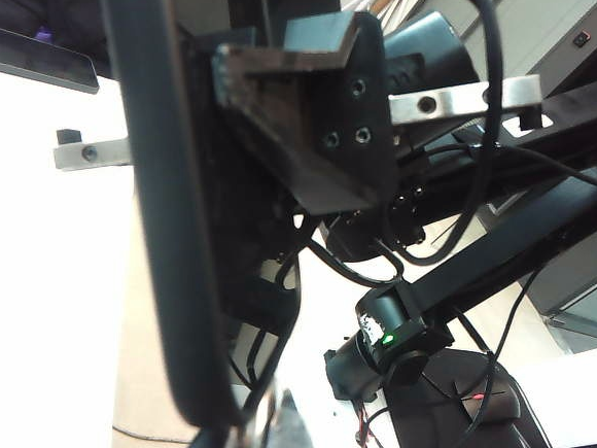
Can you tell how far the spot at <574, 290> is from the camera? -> Somewhere near 2922 mm.
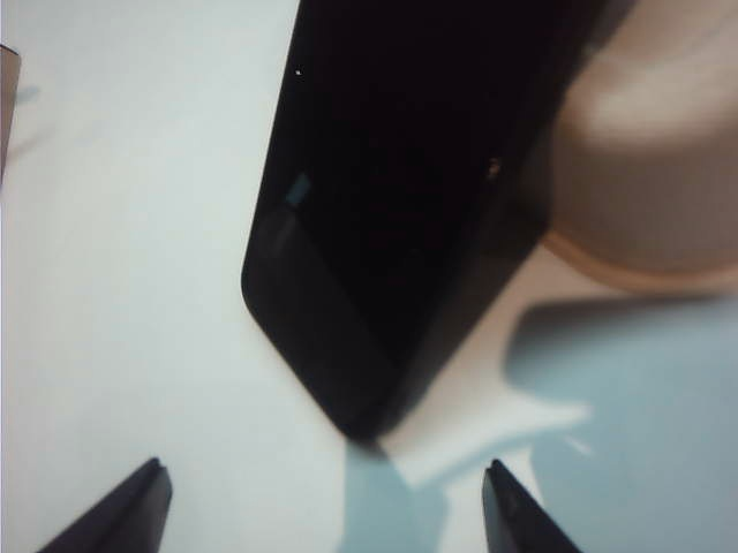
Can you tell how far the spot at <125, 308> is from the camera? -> Somewhere near 248 mm.
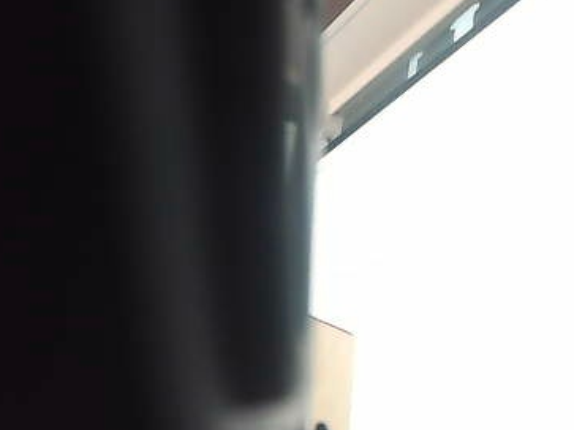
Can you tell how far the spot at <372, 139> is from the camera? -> Somewhere near 624 mm.
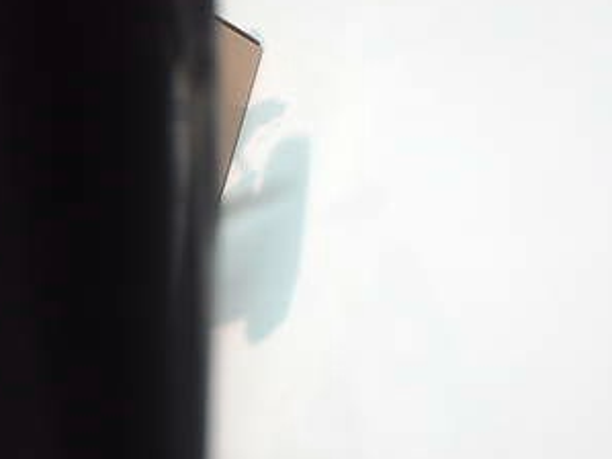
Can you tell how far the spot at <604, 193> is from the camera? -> Somewhere near 227 mm.
